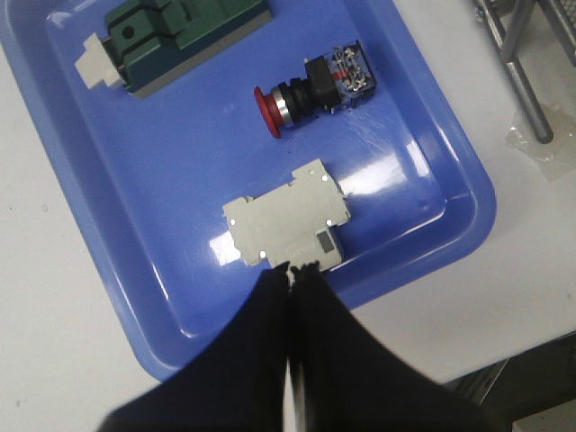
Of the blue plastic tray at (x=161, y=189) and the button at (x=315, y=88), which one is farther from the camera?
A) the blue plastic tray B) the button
A
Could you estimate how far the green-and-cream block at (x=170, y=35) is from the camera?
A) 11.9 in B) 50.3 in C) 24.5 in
A
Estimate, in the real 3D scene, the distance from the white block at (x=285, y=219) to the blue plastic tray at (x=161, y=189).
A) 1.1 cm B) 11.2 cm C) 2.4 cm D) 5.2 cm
B
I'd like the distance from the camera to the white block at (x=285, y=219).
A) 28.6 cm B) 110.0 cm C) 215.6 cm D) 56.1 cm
A
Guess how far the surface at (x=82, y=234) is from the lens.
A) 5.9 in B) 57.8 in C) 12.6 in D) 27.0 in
C
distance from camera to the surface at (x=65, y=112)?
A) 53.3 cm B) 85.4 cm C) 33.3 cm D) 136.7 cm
C
